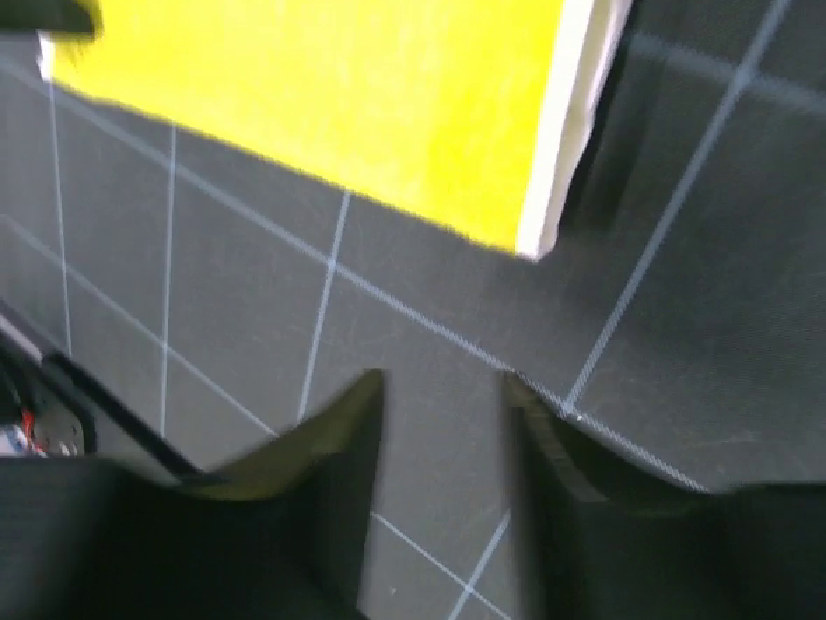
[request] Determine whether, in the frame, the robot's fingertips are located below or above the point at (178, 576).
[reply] above
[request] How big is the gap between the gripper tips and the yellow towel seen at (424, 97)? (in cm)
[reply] 8
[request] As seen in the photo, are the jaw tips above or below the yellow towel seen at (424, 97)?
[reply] below
